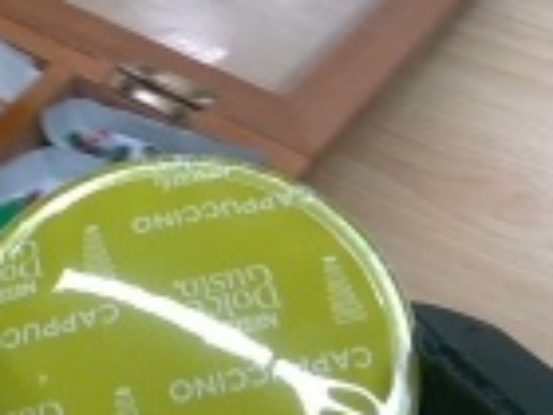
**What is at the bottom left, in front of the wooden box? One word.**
Capsule

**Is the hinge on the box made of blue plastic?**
No, the hinge looks like shiny metal.

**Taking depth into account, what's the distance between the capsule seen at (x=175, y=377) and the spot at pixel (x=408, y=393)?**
2 cm

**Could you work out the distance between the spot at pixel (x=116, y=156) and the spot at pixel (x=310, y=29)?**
12 cm

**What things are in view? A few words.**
Coffee capsule, hinged wooden box, packets, wooden surface, black object

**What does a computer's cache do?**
It keeps frequently used data close at hand so it can be accessed faster.

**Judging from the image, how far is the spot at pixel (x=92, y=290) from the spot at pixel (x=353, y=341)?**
3 cm

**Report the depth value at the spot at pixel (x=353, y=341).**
9 cm

